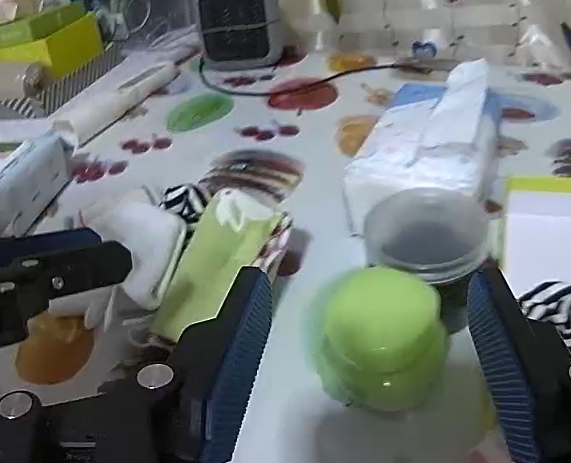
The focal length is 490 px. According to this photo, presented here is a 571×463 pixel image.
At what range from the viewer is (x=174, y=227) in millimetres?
294

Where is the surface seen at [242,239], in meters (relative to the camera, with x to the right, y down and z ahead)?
(-0.026, 0.005, 0.296)

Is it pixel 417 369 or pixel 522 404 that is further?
pixel 417 369

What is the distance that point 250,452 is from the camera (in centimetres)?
23.4

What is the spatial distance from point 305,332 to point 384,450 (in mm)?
90

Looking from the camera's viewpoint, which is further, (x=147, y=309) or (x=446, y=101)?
(x=446, y=101)

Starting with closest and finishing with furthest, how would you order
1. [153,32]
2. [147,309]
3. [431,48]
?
1. [147,309]
2. [431,48]
3. [153,32]

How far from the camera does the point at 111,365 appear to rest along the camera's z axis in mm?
291

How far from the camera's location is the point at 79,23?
28.79 inches

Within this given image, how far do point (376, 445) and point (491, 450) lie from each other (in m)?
0.067

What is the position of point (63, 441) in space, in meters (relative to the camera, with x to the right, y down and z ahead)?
(-0.039, 0.037, 0.074)

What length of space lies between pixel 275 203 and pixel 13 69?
524 mm

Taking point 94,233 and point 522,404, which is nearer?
point 522,404

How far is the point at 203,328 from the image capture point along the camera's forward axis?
9.9 cm

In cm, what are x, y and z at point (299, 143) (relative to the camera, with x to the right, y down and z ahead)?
(1.2, -8.3, 46.4)

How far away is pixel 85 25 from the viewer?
0.743m

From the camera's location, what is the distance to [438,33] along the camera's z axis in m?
0.654

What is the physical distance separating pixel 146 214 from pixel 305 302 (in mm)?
112

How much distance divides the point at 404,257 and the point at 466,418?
90 millimetres

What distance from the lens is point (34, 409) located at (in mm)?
74

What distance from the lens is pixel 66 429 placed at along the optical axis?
7.6 cm

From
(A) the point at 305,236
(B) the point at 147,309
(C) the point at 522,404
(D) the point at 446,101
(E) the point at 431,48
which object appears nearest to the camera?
(C) the point at 522,404

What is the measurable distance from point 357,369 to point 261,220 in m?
0.122
